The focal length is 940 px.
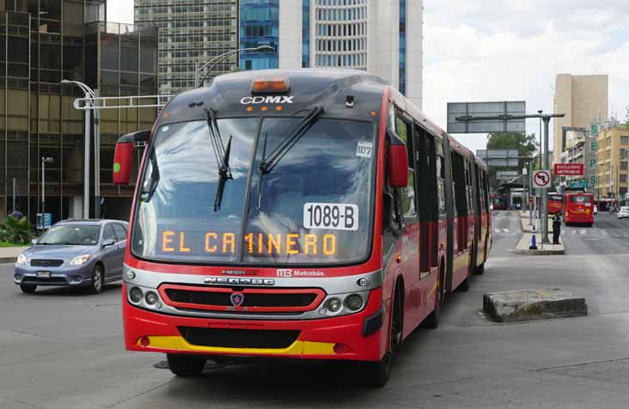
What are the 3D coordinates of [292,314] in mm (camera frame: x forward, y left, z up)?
(7719, 179, -903)

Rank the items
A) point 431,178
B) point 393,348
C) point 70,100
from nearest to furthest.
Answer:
point 393,348, point 431,178, point 70,100

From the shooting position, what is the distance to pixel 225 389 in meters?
8.70

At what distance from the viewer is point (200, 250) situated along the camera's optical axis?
8.02 metres

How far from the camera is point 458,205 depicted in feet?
55.6

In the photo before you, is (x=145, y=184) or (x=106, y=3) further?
(x=106, y=3)

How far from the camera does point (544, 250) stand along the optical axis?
3875 centimetres

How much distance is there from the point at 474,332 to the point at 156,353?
4556mm

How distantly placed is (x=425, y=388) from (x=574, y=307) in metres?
6.52

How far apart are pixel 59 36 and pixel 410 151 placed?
57.9m

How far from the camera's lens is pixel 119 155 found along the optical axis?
8.76 metres

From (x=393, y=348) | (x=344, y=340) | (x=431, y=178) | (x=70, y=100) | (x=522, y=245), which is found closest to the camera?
(x=344, y=340)

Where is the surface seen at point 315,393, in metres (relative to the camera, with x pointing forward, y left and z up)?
(8.59, -0.01, -1.72)

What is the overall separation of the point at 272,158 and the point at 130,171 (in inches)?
56.4

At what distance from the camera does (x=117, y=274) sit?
67.1ft

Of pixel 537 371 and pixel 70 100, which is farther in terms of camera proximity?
pixel 70 100

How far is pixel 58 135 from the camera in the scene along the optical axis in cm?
6369

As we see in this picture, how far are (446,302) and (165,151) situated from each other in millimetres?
9733

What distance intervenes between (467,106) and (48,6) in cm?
3544

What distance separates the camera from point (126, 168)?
28.8 ft

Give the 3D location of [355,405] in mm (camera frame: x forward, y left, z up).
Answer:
(7988, -346, -1706)

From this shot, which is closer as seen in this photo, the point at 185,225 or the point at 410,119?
the point at 185,225

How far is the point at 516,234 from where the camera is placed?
6806 cm
